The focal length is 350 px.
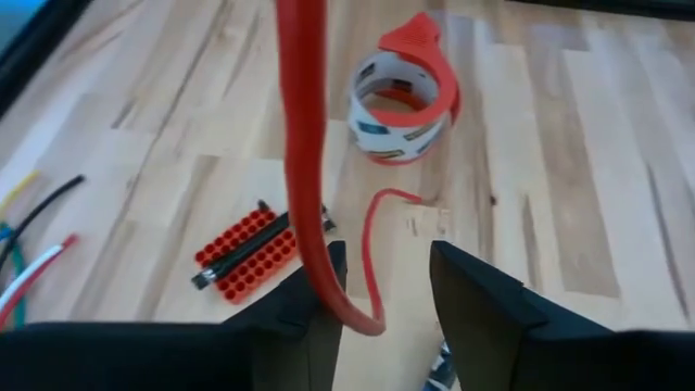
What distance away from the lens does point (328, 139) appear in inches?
12.58

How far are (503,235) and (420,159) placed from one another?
94 millimetres

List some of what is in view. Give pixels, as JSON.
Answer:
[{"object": "thin red cord", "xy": [310, 185]}]

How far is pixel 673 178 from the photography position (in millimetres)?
316

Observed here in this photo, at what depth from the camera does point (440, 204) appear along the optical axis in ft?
0.963

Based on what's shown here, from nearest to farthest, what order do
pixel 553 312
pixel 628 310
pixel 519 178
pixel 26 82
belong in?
pixel 553 312 → pixel 628 310 → pixel 519 178 → pixel 26 82

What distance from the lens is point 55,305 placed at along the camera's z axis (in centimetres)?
24.3

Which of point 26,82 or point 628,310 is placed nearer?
point 628,310

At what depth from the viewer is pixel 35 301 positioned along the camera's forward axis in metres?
0.243

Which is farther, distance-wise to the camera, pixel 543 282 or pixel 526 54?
pixel 526 54

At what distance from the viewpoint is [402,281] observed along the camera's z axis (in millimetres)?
262

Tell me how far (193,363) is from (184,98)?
0.352 meters

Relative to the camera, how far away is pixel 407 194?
11.68 inches

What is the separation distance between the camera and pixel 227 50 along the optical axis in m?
0.368

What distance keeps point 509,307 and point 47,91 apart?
43.3 centimetres

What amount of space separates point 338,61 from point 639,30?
36.3 cm

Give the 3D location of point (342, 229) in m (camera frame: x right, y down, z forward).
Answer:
(-0.007, 0.024, 0.279)

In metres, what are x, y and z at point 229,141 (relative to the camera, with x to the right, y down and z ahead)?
(-0.108, -0.051, 0.314)
